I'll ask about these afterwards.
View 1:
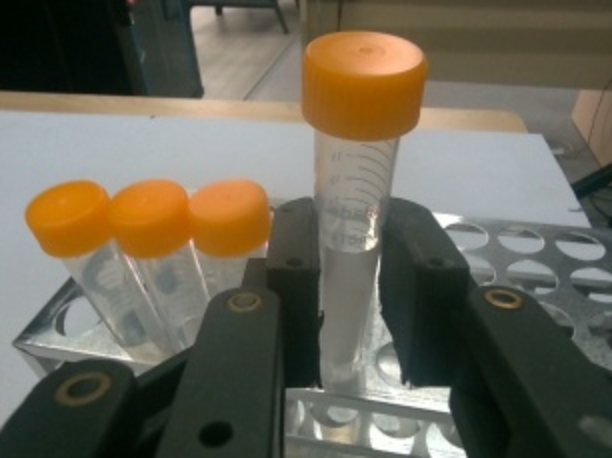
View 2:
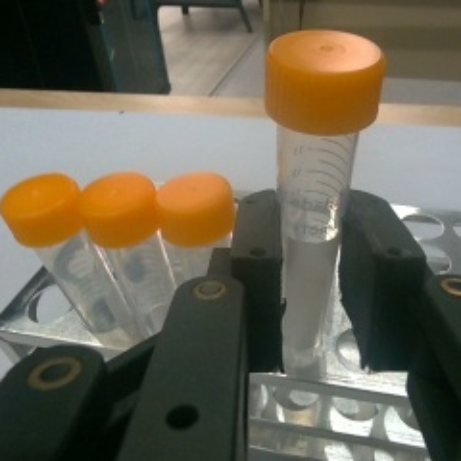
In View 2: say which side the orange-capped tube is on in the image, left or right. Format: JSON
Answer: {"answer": "left"}
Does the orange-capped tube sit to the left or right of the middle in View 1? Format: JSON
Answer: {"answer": "left"}
